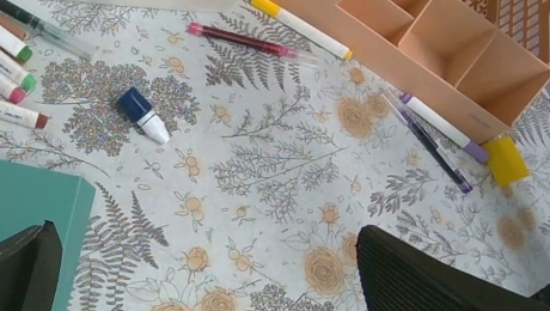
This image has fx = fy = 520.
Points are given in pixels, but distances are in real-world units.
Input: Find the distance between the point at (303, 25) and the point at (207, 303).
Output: 0.305 meters
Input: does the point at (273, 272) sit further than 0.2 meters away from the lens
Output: Yep
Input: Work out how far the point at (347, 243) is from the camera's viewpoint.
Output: 0.469 meters
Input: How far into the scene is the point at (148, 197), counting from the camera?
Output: 0.387 meters
